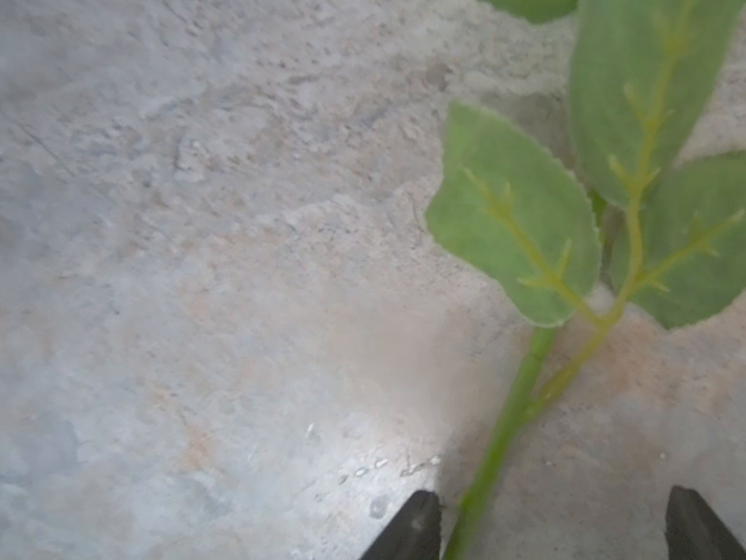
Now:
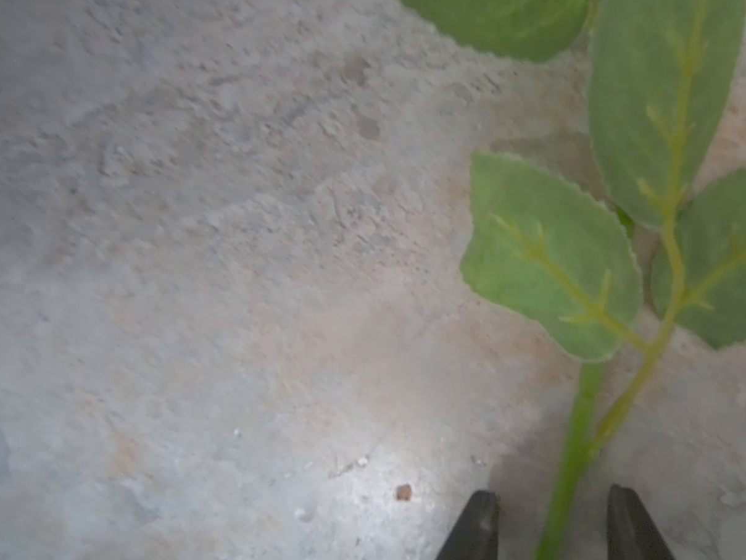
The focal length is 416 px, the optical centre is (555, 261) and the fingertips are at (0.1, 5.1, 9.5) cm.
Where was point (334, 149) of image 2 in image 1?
[414, 152]
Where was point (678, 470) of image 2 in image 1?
[739, 474]
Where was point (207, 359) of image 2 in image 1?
[281, 356]
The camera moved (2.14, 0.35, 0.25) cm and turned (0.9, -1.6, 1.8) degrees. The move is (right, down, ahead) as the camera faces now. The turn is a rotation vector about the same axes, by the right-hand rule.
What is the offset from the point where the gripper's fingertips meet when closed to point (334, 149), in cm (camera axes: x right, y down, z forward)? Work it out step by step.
Same point in image 1: (414, 152)
Lens distortion: small
Without the rotation = (414, 152) rotated by (-0.9, 1.6, -1.8) degrees = (424, 164)
Disparity in x = 424 − 334 = 90 px
Pixels from centre = 424 − 555 = -131 px
Depth = (focal length × move right − pixels from centre × move ahead) / disparity = (416 × 2.14 − (-131) × 0.25) / 90 = (890.24 − (-32.75)) / 90 = 922.99 / 90 = 10.3 cm
Right of the camera ≈ -5.5 cm
Down from the camera ≈ -2.6 cm
From the fingertips = (right, down, depth) − fingertips = (-5.5, -2.6, 10.3) − (0.1, 5.1, 9.5) = (-5.6, -7.7, 0.8) cm
If I closed now, would that point be between the fingertips? no
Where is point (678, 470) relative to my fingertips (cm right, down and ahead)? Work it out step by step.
Same point in image 1: (739, 474)
Lens distortion: small
Without the rotation = (739, 474) rotated by (-0.9, 1.6, -1.8) degrees = (762, 479)
Disparity in x = 762 − 678 = 84 px
Pixels from centre = 762 − 555 = 207 px
Depth = (focal length × move right − pixels from centre × move ahead) / disparity = (416 × 2.14 − 207 × 0.25) / 84 = (890.24 − 51.75) / 84 = 838.49 / 84 = 10.0 cm
Right of the camera ≈ 3.0 cm
Down from the camera ≈ 4.7 cm
From the fingertips = (right, down, depth) − fingertips = (3.0, 4.7, 10.0) − (0.1, 5.1, 9.5) = (2.9, -0.4, 0.5) cm
If I closed now, would that point be between the fingertips? maybe
